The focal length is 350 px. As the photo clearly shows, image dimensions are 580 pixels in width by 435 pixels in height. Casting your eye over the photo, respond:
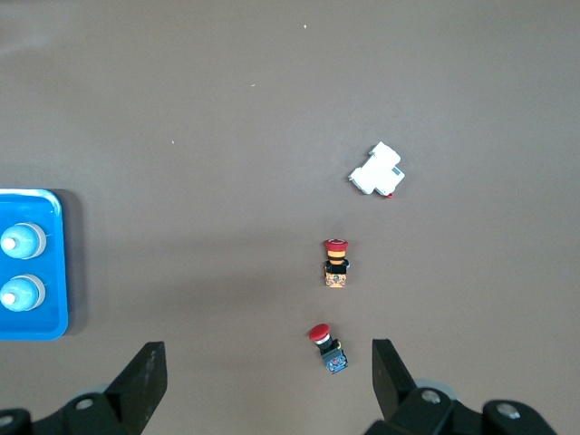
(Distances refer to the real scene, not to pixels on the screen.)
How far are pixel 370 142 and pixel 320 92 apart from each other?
118mm

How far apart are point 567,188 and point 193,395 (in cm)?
74.9

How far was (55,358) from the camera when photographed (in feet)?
2.11

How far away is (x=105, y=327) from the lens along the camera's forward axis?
63.5 centimetres

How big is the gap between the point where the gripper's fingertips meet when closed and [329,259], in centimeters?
43.1

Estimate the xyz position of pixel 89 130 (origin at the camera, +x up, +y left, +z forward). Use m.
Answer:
(0.152, 0.351, 0.603)

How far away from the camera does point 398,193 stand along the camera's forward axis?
595mm

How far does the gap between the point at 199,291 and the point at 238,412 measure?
238 mm

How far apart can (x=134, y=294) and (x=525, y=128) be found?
0.73 meters

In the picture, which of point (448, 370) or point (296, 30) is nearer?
point (296, 30)

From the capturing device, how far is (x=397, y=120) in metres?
0.58

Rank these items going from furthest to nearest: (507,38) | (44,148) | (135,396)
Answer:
(44,148) > (507,38) > (135,396)

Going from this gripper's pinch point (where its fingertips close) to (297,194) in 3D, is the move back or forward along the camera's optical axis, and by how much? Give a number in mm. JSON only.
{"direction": "forward", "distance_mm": 437}

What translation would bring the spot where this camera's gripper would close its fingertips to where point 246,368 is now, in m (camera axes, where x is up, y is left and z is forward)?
(-0.211, 0.073, 0.469)

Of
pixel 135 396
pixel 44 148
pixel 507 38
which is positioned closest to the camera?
pixel 135 396

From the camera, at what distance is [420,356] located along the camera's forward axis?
61.9 centimetres

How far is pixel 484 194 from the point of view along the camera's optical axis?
23.24 inches

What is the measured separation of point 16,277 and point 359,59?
2.277 ft

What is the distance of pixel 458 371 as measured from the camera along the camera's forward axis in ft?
2.03

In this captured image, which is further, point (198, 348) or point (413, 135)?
point (198, 348)

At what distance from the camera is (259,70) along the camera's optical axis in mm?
585

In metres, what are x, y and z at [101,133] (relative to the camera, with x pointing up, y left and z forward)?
(0.148, 0.329, 0.602)

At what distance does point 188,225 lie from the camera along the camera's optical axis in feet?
2.01

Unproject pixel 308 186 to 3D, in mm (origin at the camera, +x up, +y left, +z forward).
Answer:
(56, -28, 600)

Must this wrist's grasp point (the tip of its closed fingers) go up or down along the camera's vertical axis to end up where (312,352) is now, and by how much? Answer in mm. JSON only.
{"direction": "down", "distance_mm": 180}

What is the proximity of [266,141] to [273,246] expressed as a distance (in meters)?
0.18

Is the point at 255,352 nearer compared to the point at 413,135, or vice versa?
the point at 413,135
